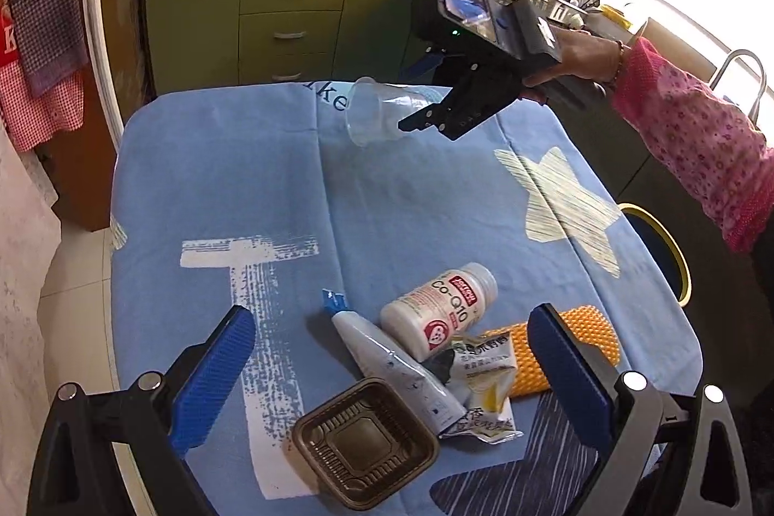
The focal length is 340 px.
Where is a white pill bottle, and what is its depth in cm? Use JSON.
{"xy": [439, 306], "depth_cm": 21.1}
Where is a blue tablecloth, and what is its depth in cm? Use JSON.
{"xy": [216, 164], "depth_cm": 30.4}
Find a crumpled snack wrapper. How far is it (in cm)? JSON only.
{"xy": [483, 382], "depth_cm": 19.2}
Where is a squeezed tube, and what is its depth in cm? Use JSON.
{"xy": [390, 366], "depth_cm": 19.7}
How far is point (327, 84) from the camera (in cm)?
39.4
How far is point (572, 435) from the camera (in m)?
0.202
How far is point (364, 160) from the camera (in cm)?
35.6
